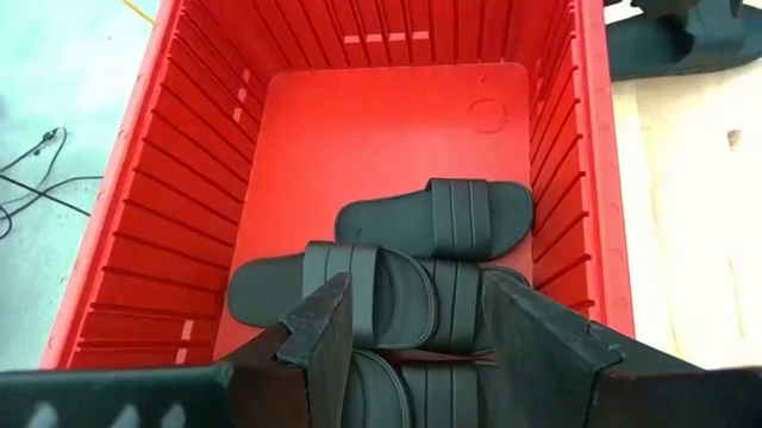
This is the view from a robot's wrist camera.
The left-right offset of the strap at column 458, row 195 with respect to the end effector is 7.4 centimeters to the right.
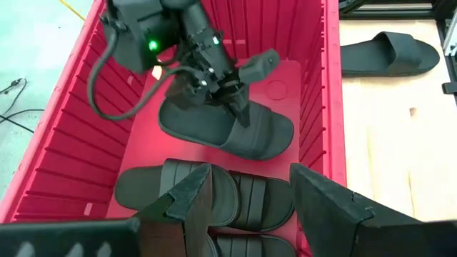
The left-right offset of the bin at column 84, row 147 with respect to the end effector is 26.9 centimeters to the left.
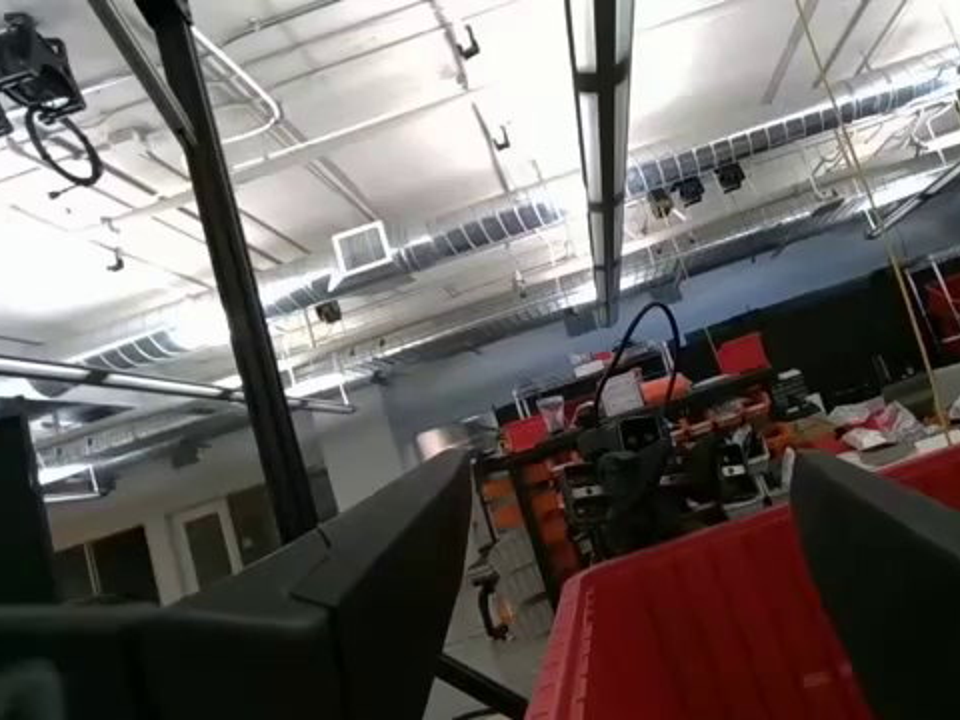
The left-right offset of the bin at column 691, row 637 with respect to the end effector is 8.5 centimeters to the right.
